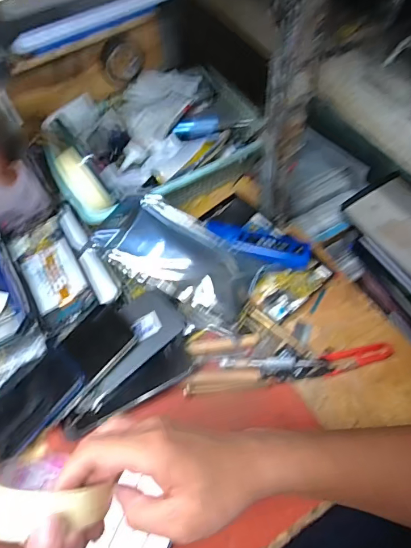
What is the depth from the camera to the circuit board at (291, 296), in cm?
50.2
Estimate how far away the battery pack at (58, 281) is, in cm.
49.5
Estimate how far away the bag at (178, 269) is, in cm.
48.5
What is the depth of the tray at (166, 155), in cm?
54.8
